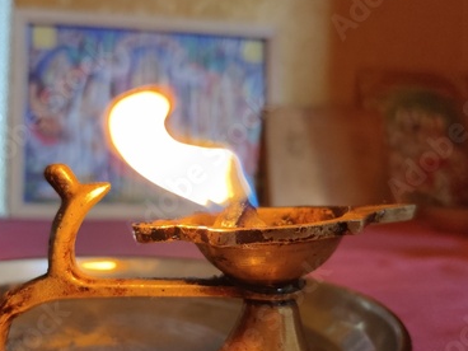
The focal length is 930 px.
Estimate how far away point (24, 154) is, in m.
0.852
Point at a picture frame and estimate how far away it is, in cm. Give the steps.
Position in the image: (113, 68)
Edges: (9, 126), (271, 68)
Size in the image = sqrt((271 - 9)**2 + (126 - 68)**2) = 268 px
Actual size ~ 24.9 cm
Distance from the camera = focal length * actual size / size in the image = 930 * 24.9 / 268 = 86.4 cm
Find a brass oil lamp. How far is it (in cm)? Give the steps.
Position in the image: (247, 267)
Edges: (10, 290), (407, 218)
Size in the image = sqrt((407 - 10)**2 + (290 - 218)**2) = 403 px
Actual size ~ 13.9 cm
Distance from the camera = focal length * actual size / size in the image = 930 * 13.9 / 403 = 32.1 cm
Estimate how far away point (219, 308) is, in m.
0.427
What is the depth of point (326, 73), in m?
0.914
